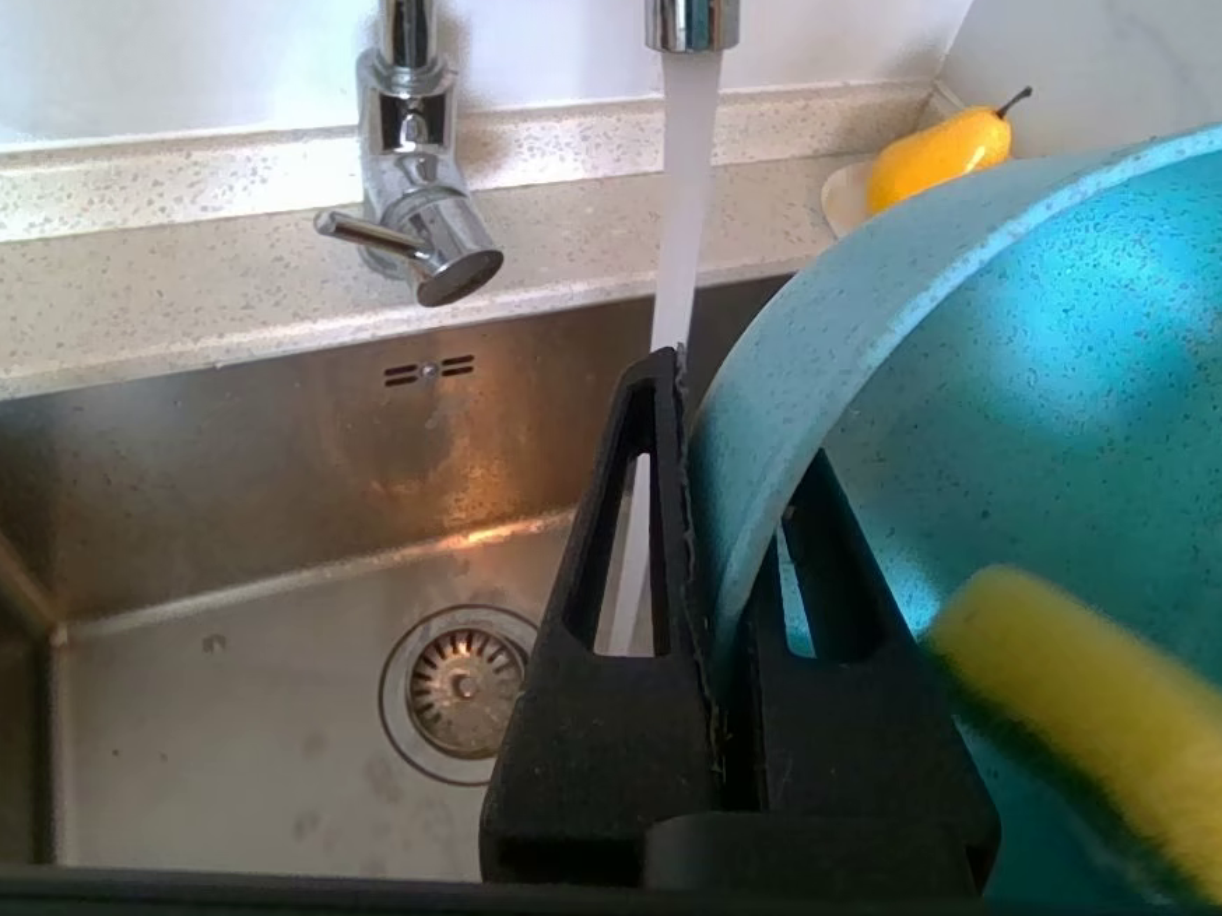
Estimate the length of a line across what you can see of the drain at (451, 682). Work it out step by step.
True size ≈ 10.7 cm
Endpoints: (420, 770), (479, 605)
Apparent size = √((479 − 420)² + (770 − 605)²) = 175 px
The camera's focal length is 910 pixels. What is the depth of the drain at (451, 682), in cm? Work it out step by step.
Depth = focal length × true size / apparent size = 910 × 10.7 / 175 = 55.6 cm
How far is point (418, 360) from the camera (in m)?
0.484
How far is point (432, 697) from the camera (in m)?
0.556
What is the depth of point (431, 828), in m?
0.508
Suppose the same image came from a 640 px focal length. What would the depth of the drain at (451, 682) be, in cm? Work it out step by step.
Depth = focal length × true size / apparent size = 640 × 10.7 / 175 = 39.1 cm
